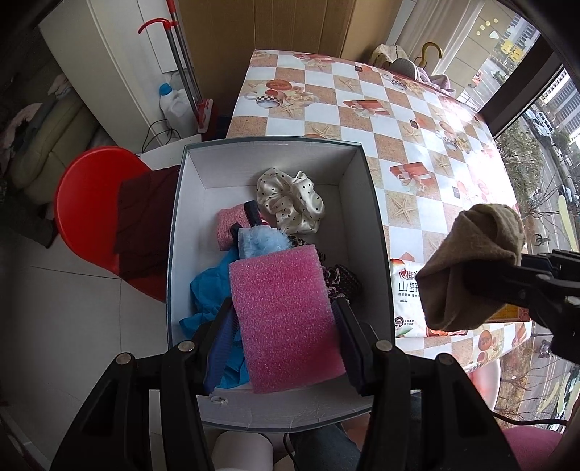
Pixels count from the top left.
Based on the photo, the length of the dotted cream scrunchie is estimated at 10.2 cm.
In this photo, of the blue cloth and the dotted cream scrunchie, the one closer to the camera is the blue cloth.
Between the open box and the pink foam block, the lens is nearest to the pink foam block.
